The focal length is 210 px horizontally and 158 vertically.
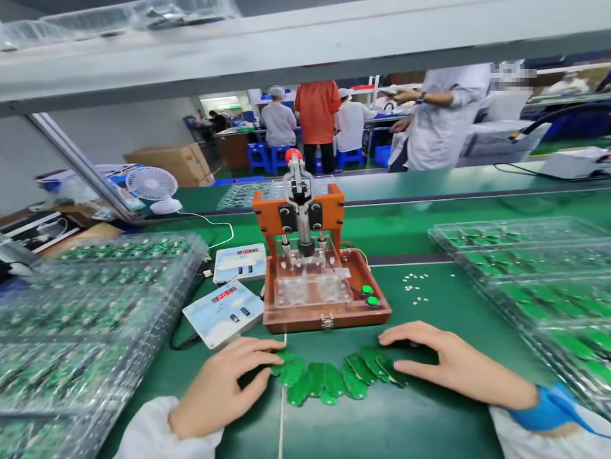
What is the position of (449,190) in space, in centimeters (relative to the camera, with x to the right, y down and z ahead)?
(91.4, -33.8, 141.2)

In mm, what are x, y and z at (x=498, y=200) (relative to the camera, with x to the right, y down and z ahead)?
(1077, -219, 1256)

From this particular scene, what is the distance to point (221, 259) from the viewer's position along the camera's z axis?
49.2 centimetres

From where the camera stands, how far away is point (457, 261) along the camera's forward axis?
46.7 cm

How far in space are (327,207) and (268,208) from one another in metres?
0.08

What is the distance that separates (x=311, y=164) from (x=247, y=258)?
324.9cm

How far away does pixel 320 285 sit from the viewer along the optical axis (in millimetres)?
361

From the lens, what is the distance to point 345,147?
3188 mm

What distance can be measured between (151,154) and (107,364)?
2054 millimetres

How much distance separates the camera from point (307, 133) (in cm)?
264.5

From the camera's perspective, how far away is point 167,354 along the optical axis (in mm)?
345

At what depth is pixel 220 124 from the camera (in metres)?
6.98

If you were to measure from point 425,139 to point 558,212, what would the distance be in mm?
825

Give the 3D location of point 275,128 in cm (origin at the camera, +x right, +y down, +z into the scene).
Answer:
(-44.8, -199.8, 310.7)

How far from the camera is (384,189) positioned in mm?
1962

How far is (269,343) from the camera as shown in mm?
317

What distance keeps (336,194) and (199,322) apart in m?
0.36

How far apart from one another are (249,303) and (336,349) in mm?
174
